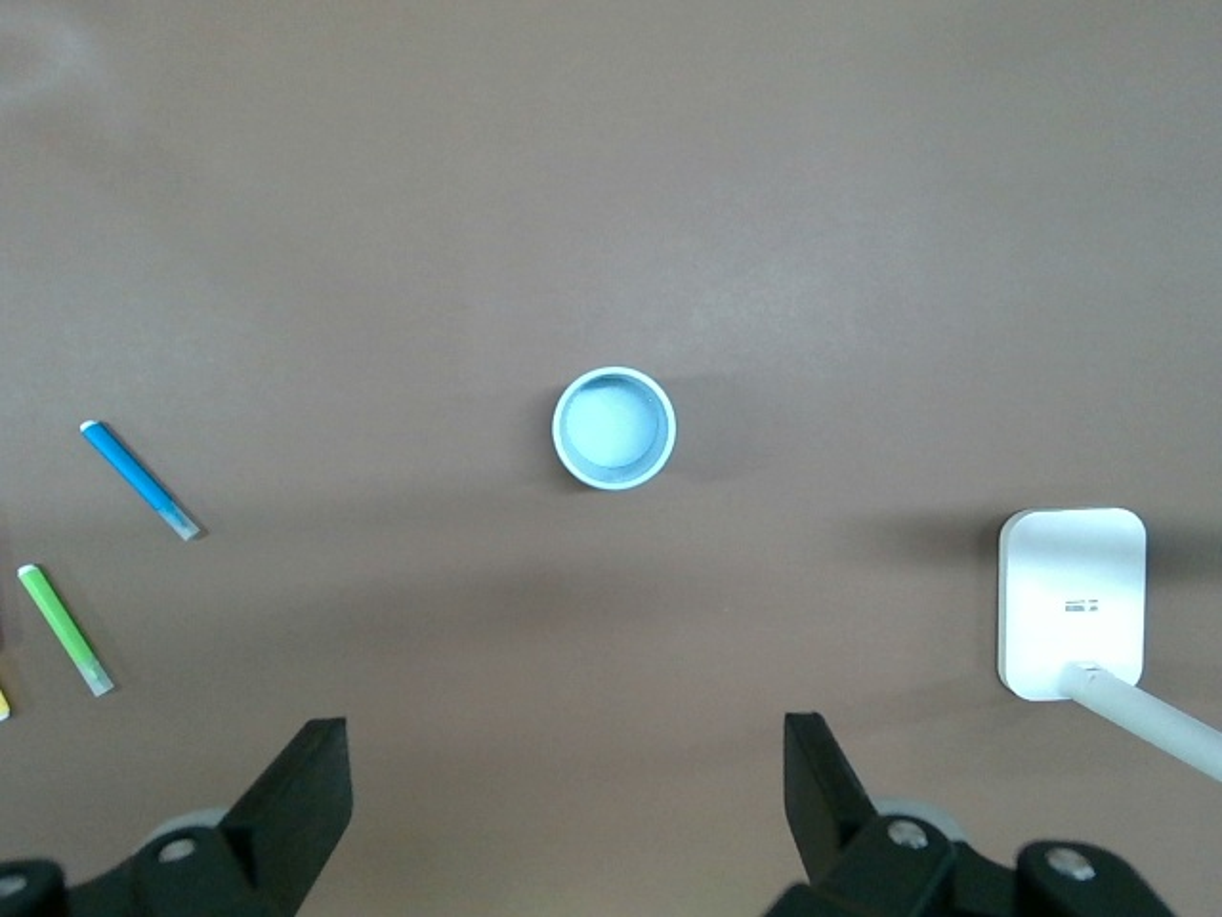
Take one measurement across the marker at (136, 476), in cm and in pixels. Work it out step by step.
Actual size ≈ 13.2 cm
Endpoints: (86, 422), (194, 538)
Size in pixels = √((194 - 86)² + (538 - 422)²) = 158 px
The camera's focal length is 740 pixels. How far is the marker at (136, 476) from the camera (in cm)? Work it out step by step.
Depth = focal length × actual size / size in pixels = 740 × 13.2 / 158 = 61.8 cm
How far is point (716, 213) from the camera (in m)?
0.615
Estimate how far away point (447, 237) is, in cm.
61.9
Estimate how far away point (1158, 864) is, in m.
0.672
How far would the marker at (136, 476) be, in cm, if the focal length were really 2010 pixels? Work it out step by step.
Depth = focal length × actual size / size in pixels = 2010 × 13.2 / 158 = 167.9 cm
